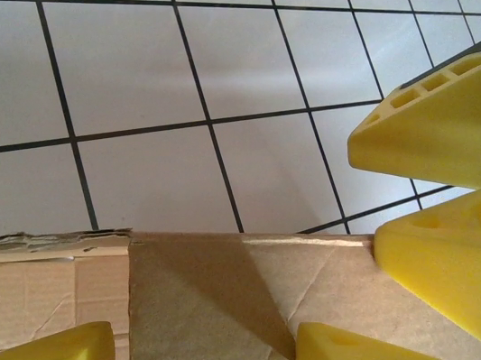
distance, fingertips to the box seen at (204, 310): 0.013 metres
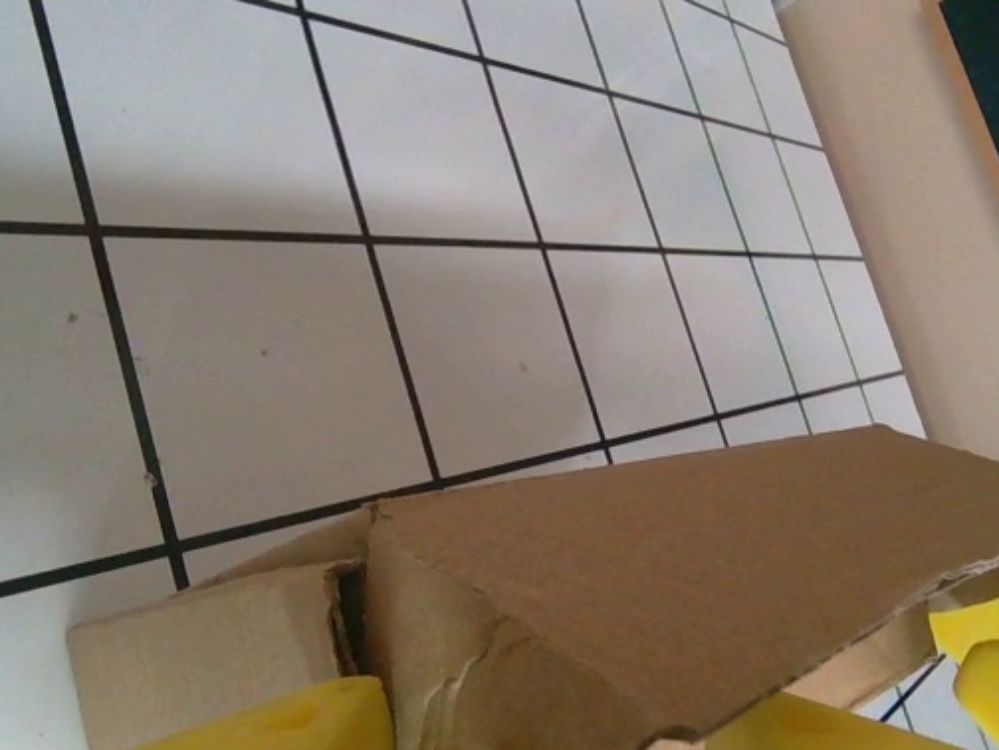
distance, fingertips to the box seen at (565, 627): 0.023 metres
